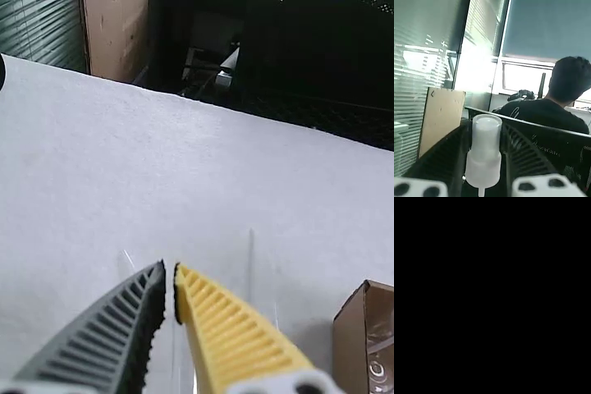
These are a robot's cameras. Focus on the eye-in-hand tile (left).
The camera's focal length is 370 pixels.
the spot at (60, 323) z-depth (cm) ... 23.9
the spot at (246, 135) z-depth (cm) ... 41.7
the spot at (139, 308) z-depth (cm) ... 10.5
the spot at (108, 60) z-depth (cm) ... 111.0
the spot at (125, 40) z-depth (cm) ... 118.0
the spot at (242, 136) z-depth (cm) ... 41.4
